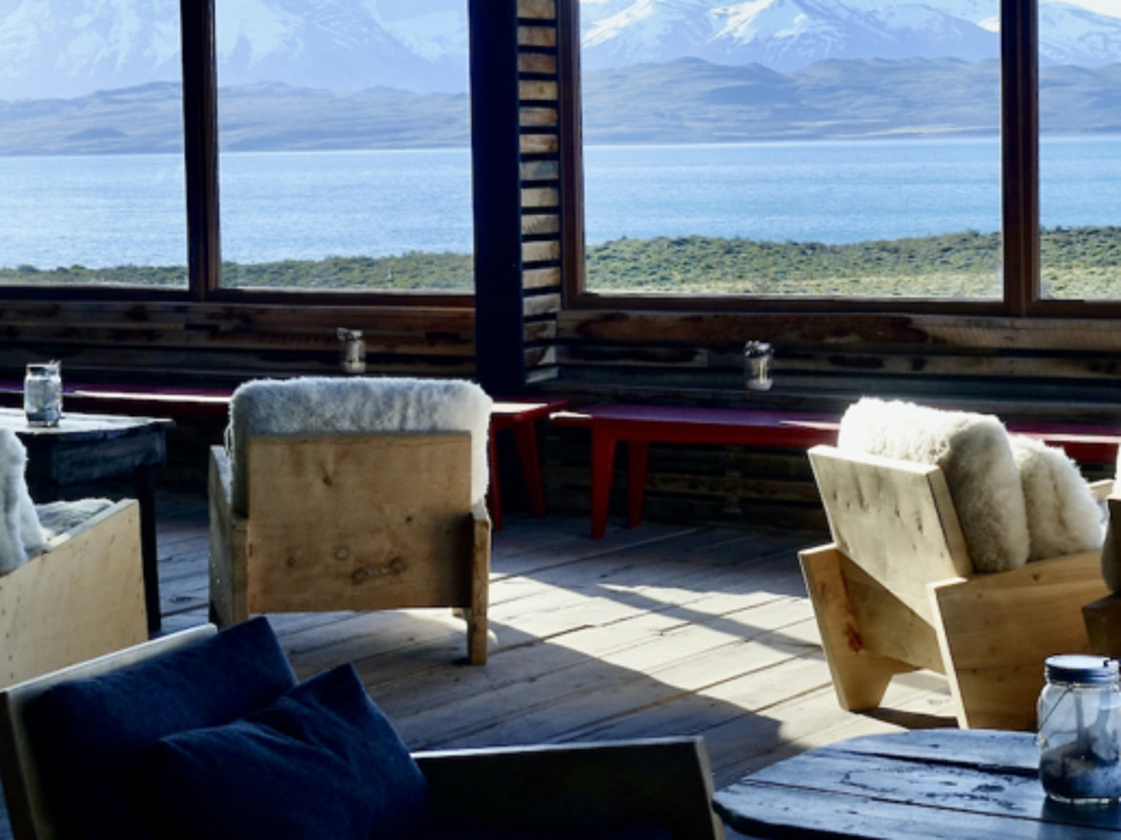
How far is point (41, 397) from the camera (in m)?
8.154
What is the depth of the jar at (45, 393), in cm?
821.0
